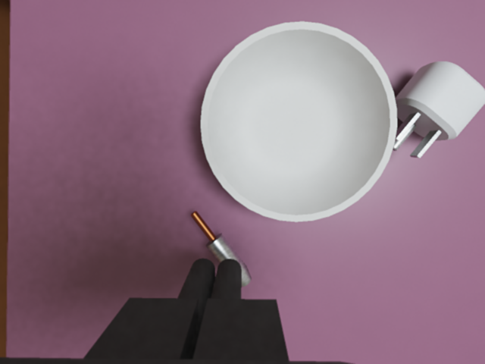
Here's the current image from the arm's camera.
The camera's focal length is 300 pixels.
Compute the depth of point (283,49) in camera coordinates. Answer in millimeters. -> 135 mm or so.
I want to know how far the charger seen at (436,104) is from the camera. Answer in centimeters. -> About 12.8 cm from the camera.
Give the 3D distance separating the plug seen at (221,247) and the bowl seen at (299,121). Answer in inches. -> Roughly 2.9 in in a straight line.
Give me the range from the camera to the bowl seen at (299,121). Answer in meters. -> Roughly 0.150 m.
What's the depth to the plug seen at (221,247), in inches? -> Approximately 6.0 in.
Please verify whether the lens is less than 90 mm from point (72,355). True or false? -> false
